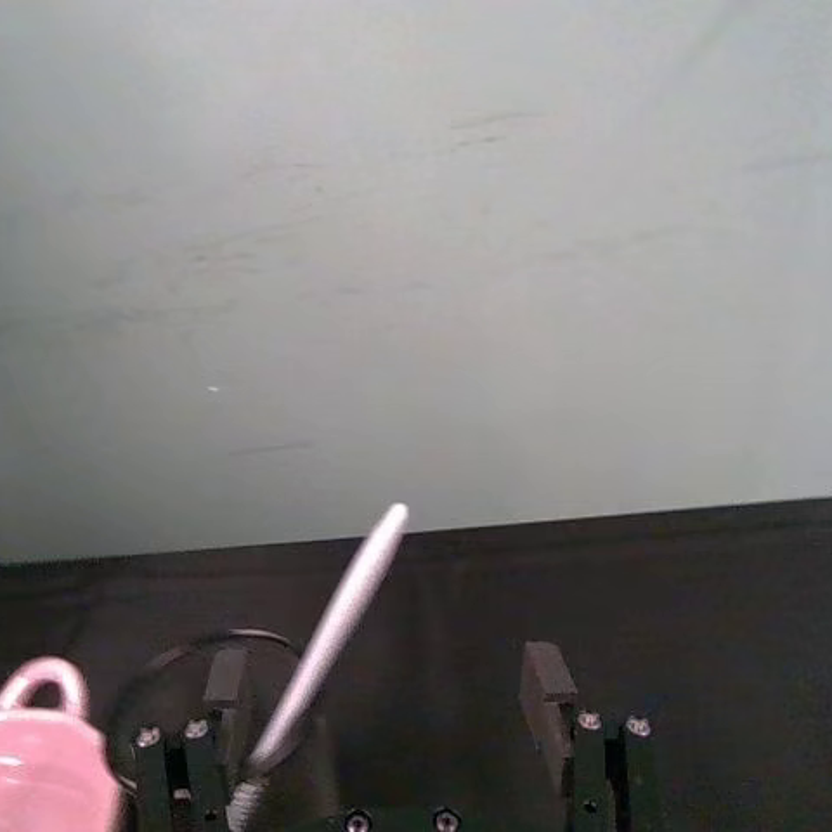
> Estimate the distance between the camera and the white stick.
Roughly 24.0 centimeters
